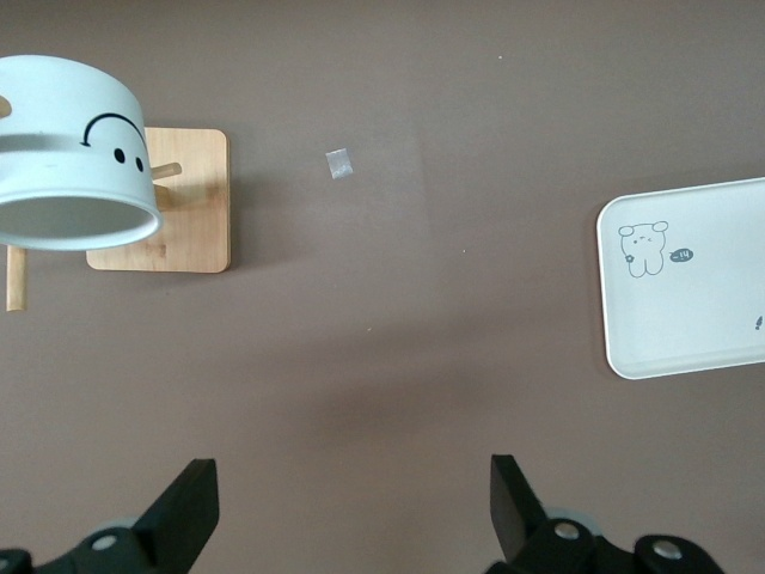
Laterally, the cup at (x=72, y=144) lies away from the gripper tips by 15.9 cm left.
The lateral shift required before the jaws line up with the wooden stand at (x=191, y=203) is 20.9 cm left.
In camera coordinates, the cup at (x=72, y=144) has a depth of 24.7 cm.
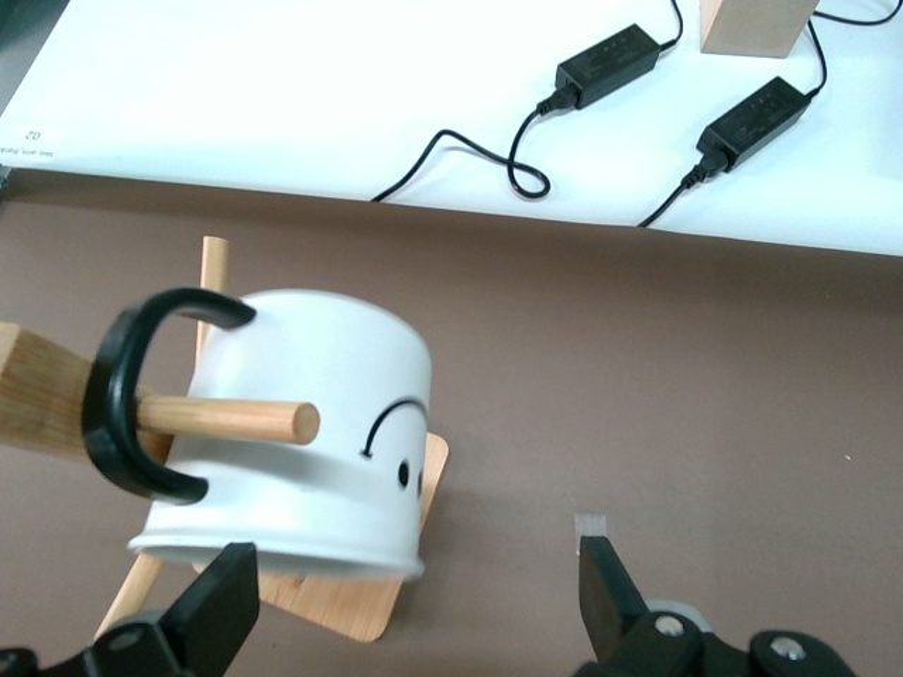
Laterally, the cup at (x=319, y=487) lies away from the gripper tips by 2.9 cm left.
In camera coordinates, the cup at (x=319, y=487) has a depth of 15.8 cm.
